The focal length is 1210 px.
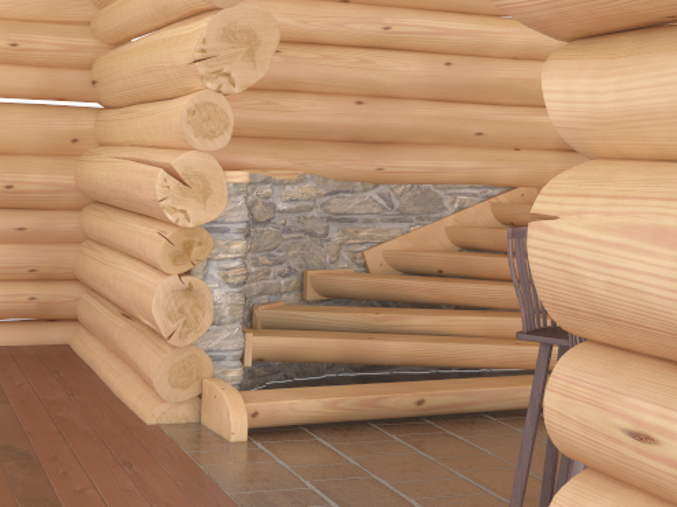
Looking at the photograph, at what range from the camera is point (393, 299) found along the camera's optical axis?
8.72 metres

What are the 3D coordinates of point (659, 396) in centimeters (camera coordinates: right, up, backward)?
(69, -31, -266)

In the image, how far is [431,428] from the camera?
24.3 ft

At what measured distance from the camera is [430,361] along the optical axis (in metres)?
7.95

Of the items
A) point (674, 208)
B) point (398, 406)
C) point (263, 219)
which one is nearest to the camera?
point (674, 208)

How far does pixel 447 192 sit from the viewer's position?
9294 mm

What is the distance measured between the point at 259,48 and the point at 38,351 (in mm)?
3889

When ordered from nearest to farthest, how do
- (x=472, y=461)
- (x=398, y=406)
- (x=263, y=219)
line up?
(x=472, y=461) < (x=398, y=406) < (x=263, y=219)

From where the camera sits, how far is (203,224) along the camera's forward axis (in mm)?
7308

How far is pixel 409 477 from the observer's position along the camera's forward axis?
20.6 feet

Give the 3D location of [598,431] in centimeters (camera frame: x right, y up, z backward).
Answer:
(59, -40, -282)

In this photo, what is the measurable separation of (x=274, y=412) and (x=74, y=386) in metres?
1.91

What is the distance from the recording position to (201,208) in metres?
7.18

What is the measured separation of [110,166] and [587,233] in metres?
6.01

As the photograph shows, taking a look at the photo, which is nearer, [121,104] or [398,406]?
[398,406]

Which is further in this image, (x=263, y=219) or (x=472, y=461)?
(x=263, y=219)

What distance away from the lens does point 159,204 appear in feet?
23.3

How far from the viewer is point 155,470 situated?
6.23 meters

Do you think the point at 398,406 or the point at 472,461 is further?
the point at 398,406

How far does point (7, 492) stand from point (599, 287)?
382cm

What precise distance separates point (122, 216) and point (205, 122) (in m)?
1.82

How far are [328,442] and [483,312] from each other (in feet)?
6.54

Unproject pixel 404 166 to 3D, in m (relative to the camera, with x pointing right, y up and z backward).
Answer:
(0.49, 0.65, -8.99)
